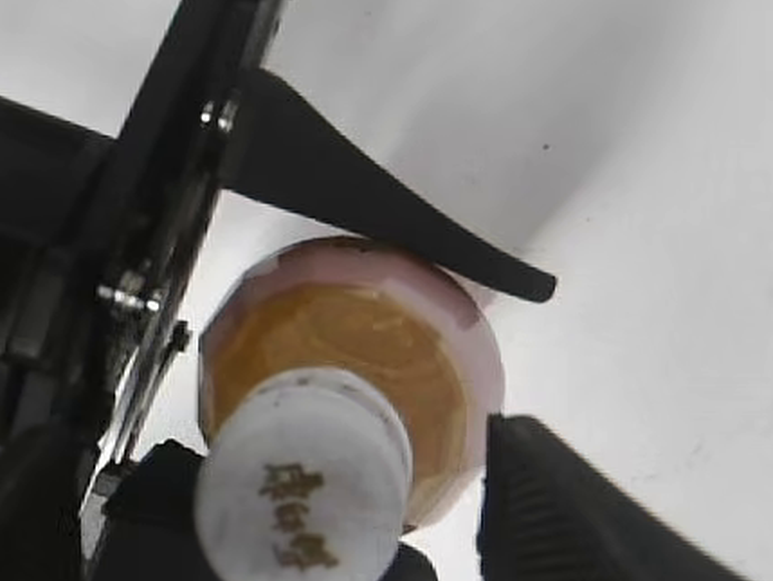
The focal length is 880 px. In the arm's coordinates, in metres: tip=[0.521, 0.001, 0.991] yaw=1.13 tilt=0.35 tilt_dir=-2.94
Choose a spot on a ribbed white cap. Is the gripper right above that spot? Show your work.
Ribbed white cap: at (305, 479)
Spot straight below the gripper: (282, 486)
Offset right in the image ≈ 0.004 m
Offset up in the image ≈ 0.003 m
Image right, in the arm's axes = (cos(yaw), sin(yaw)) = (cos(1.13), sin(1.13)) = (0.427, 0.904)
Image up, in the arm's axes = (-sin(yaw), cos(yaw)) = (-0.904, 0.427)
Move = offset right * image right + offset up * image up = 0.004 * (0.427, 0.904) + 0.003 * (-0.904, 0.427) = (-0.001, 0.005) m
Goal = tip + move = (0.521, 0.001) + (-0.001, 0.005) = (0.520, 0.006) m
Distance to move = sqrt((-0.001)^2 + 0.005^2) = 0.005 m
Lined up (within 0.02 m)? 0.005 < 0.02, so yes
